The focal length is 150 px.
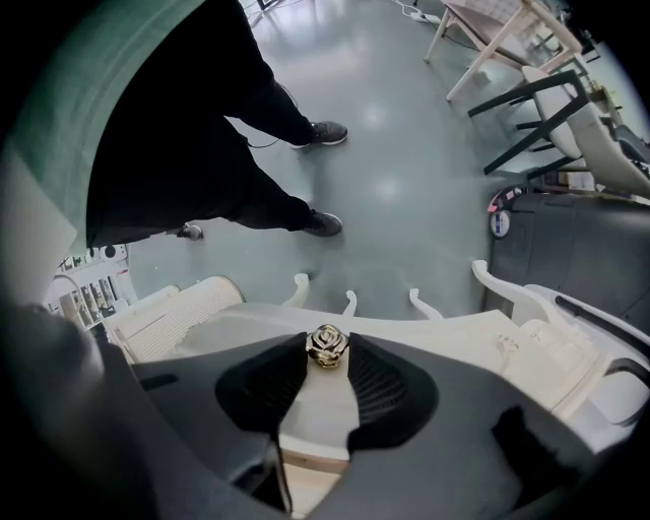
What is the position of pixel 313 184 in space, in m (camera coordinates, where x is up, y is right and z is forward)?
(0.358, -0.069, 0.690)

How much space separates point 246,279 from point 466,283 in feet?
4.386

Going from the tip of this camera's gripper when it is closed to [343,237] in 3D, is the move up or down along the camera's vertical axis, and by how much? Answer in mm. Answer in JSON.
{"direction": "up", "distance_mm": 159}

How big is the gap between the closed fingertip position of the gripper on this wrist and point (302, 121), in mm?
662

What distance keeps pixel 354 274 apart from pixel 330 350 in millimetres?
692

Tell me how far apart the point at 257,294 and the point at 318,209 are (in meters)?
0.633

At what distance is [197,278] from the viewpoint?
38.08 inches

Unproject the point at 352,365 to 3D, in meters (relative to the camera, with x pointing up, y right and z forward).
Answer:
(-0.079, 0.019, 0.099)

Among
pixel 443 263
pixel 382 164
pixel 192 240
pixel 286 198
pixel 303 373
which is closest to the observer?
pixel 303 373

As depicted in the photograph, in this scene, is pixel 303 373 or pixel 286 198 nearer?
pixel 303 373

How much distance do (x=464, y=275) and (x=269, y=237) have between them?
1.122 m

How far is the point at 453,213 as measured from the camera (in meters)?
0.634

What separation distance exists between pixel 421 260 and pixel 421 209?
255 millimetres

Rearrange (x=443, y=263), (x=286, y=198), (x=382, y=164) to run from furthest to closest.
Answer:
1. (x=443, y=263)
2. (x=382, y=164)
3. (x=286, y=198)

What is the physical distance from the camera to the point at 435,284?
738 millimetres

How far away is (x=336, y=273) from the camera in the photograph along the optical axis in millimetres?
793

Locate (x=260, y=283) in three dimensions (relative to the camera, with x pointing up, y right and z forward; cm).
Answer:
(-15.2, -40.7, 87.7)

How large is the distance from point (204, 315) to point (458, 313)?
1.467 meters

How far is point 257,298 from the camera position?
0.909 m

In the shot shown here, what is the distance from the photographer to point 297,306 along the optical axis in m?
0.601

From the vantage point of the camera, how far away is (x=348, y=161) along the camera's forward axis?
0.641 m

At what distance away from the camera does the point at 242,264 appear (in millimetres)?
862

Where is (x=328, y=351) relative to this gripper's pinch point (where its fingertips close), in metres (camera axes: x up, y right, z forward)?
(-0.015, 0.008, -0.004)

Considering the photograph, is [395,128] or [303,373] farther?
[395,128]

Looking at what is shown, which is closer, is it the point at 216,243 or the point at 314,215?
the point at 314,215

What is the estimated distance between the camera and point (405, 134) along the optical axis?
1.850 ft

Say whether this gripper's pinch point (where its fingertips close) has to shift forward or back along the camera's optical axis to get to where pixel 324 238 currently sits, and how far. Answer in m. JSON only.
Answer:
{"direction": "forward", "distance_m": 0.647}
